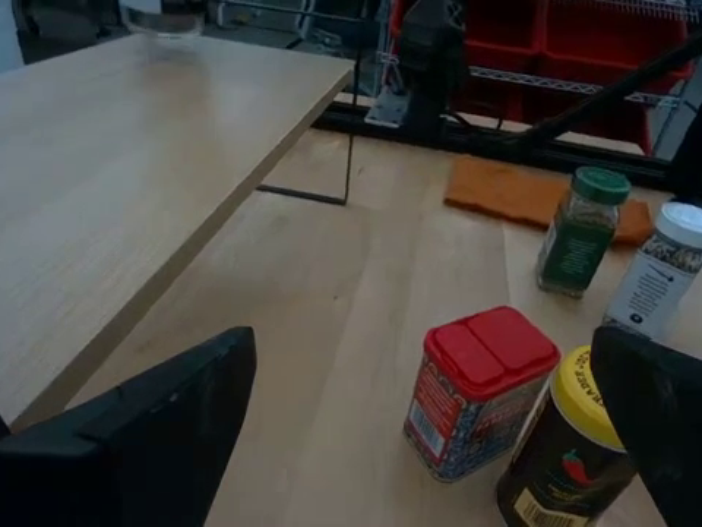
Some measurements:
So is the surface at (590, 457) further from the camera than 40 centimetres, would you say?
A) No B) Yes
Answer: A
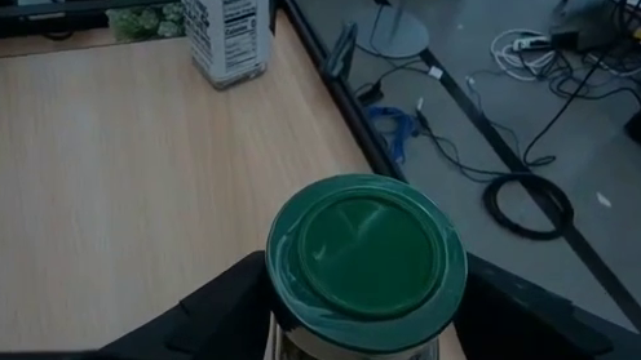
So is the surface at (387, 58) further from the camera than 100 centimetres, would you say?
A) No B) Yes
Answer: B
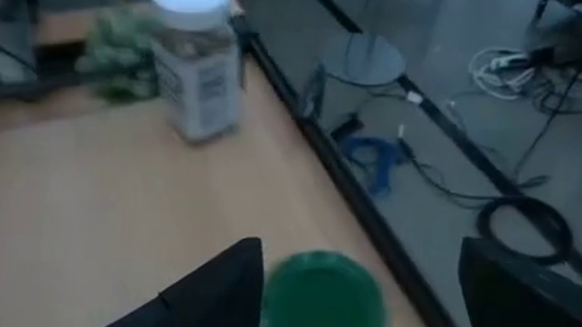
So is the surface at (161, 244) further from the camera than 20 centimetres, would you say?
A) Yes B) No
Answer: A
